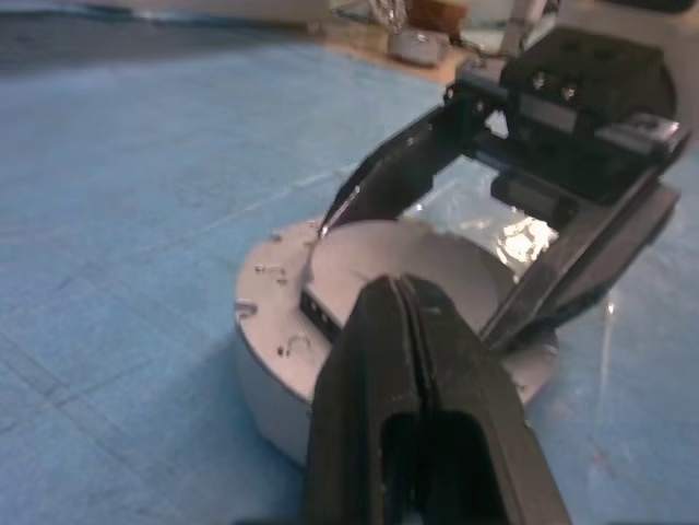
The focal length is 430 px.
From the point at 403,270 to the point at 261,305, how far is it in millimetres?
40

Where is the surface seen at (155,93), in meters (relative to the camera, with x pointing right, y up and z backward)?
(-0.159, 0.140, -0.349)

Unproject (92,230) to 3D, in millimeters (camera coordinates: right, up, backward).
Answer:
(-112, 15, -186)

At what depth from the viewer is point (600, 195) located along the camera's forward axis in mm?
126

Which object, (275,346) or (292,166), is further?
(292,166)

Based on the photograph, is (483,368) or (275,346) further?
(275,346)

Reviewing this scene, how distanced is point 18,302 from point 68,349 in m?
0.031

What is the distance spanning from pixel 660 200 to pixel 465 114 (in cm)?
6.5

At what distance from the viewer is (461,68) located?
14.5cm

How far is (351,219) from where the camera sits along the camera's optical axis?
0.135 metres

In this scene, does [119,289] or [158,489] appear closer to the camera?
[158,489]

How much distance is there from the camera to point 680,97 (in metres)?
0.121

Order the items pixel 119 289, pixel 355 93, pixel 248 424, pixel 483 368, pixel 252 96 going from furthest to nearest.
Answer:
pixel 355 93 > pixel 252 96 > pixel 119 289 > pixel 248 424 > pixel 483 368

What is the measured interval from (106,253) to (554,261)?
165 mm

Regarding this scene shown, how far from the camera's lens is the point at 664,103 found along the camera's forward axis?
12.3 centimetres

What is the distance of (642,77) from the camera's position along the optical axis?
0.116m

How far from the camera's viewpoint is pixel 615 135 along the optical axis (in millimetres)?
120

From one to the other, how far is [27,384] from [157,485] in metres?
0.051

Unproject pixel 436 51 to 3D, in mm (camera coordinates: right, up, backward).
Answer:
(121, 301, -605)

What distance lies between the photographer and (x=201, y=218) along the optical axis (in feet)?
0.681

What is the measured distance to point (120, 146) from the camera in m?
0.260

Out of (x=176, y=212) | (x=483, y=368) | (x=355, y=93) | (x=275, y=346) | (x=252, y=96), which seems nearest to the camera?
(x=483, y=368)

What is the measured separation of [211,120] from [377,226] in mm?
234
